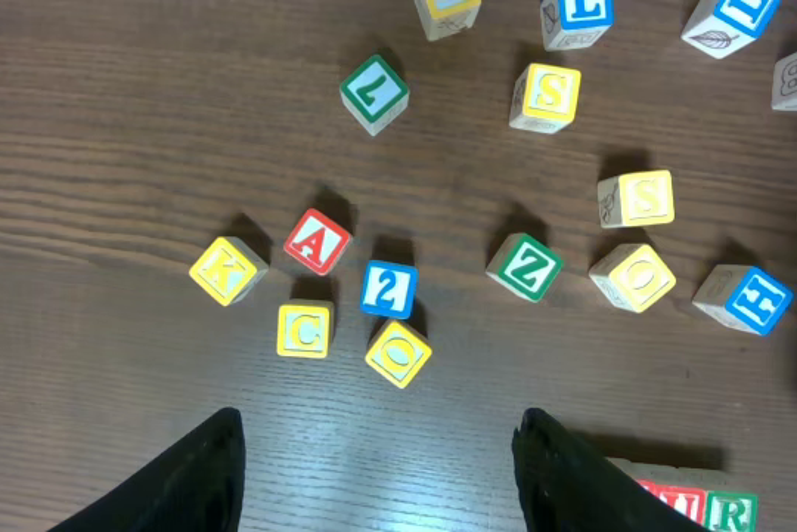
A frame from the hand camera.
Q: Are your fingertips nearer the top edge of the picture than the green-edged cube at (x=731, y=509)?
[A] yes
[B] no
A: A
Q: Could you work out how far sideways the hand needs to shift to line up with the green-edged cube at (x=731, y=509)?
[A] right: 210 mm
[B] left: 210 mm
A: A
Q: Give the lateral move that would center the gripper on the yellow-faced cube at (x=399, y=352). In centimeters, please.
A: Right: 1.4 cm
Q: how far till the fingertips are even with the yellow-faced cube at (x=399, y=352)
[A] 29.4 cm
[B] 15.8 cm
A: B
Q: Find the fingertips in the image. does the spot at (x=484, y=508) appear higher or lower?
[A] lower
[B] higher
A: A
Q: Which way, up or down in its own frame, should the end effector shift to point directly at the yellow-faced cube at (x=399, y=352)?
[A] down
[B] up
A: A
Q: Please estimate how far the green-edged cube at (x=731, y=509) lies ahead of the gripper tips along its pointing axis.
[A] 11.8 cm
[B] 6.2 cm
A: A
